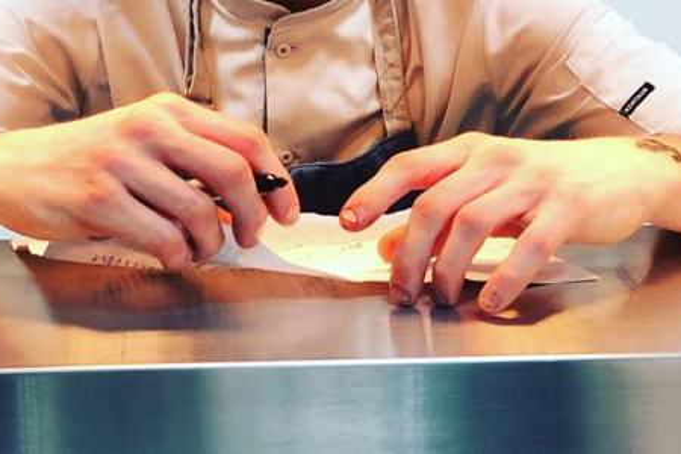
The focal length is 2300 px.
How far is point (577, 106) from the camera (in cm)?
168.1
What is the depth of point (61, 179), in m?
1.239
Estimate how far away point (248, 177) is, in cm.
121.3
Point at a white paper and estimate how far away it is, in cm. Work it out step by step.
Location: (303, 254)
Endpoints: (17, 245), (598, 277)
Apparent size = √((598 − 17)² + (277 − 245)²) = 582 px
Real size ≈ 32.3 cm
Depth = focal length × real size / apparent size = 2300 × 32.3 / 582 = 127.6 cm
